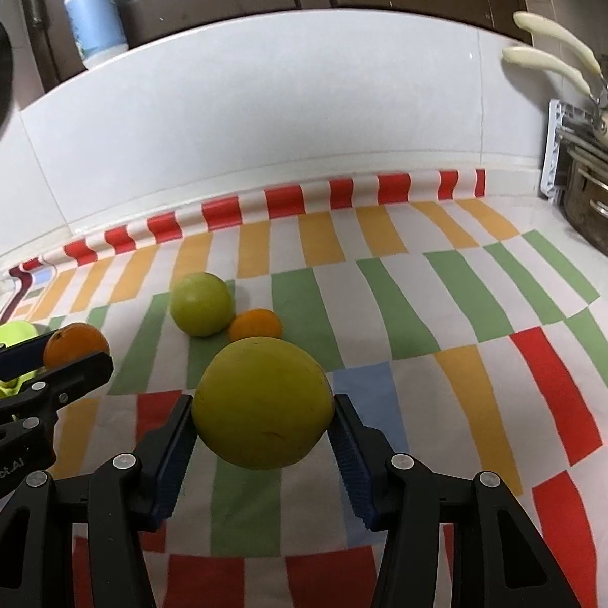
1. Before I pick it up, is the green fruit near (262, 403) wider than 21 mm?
yes
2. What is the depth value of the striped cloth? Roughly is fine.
approximately 190 mm
